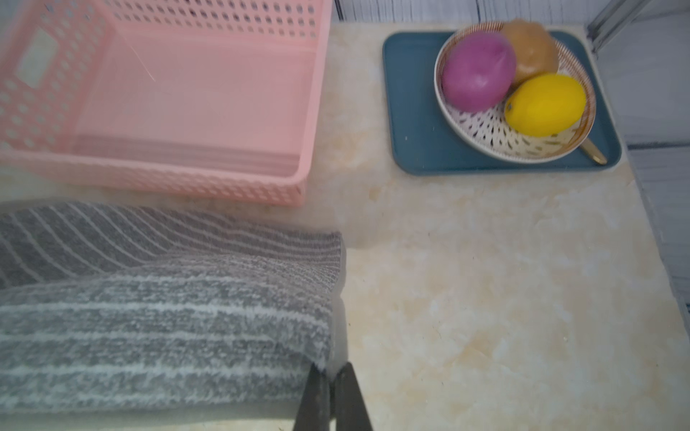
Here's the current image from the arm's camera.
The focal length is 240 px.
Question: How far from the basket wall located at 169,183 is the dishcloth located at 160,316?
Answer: 21.5 centimeters

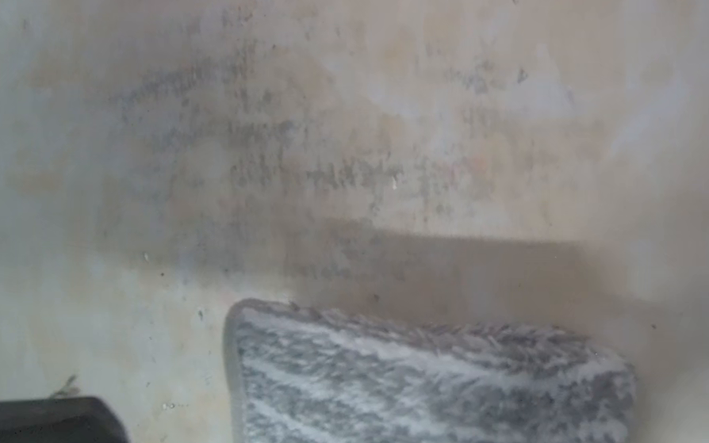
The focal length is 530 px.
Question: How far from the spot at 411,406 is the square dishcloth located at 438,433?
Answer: 0.8 centimeters

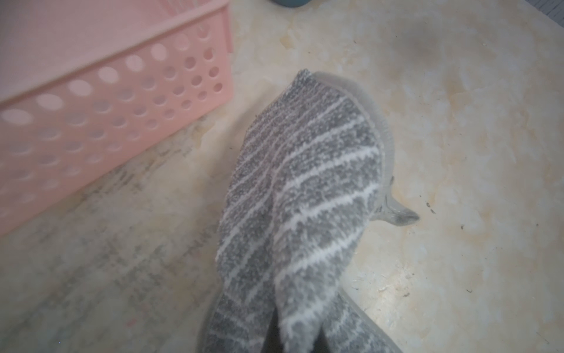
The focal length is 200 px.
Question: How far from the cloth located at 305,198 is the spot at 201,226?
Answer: 10.9 centimeters

